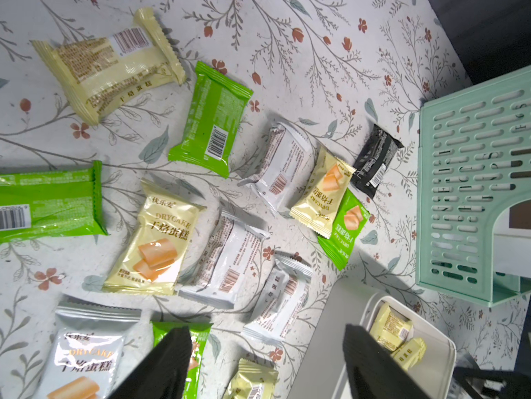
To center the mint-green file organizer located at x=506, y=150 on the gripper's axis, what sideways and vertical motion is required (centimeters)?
28.4cm to the right, then 2.1cm up
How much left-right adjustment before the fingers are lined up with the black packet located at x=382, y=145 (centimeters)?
14.9cm to the right
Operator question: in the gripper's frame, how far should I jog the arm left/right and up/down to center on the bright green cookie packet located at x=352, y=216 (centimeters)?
10.8cm to the right, then 4.8cm down
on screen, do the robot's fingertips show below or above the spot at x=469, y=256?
Below
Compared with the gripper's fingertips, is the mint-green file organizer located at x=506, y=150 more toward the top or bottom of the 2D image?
Top
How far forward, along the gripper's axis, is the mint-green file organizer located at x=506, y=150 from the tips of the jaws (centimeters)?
Roughly 20.7cm
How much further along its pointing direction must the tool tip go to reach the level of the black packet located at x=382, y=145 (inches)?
Roughly 9.0in
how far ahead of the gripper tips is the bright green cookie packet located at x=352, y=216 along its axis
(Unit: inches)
Roughly 7.2in
